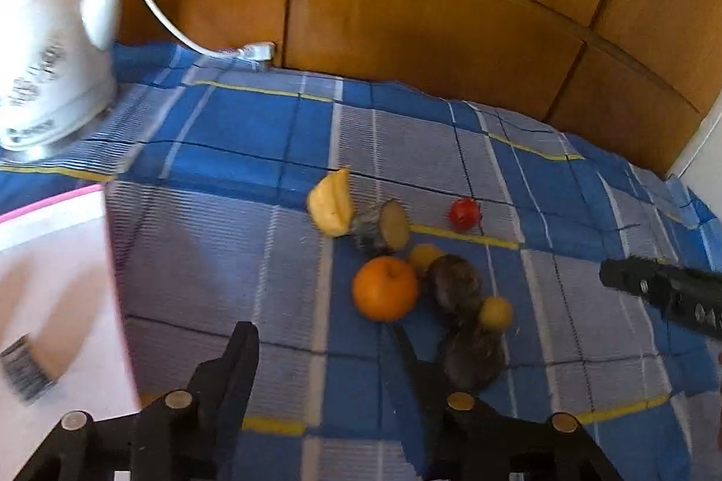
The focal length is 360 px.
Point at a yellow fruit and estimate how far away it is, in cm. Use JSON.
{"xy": [332, 203], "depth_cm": 24.8}
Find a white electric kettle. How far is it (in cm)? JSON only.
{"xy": [34, 69], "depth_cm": 20.7}
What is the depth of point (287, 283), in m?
0.23
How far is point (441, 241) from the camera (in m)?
0.27
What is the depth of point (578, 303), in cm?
25.2
